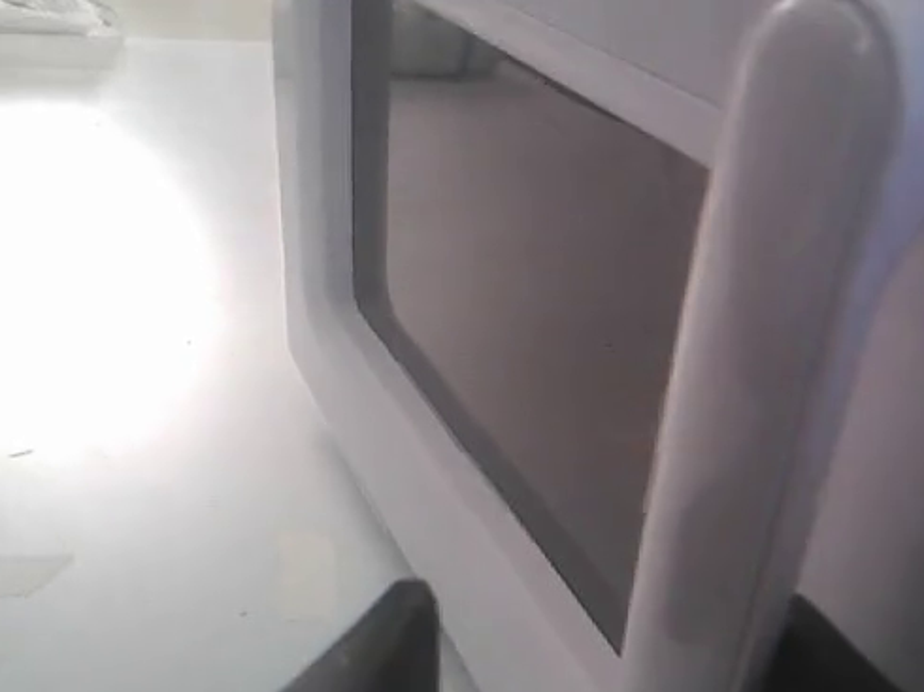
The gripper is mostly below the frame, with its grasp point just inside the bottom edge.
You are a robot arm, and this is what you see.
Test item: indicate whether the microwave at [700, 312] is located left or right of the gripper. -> right
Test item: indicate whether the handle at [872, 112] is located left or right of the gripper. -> right
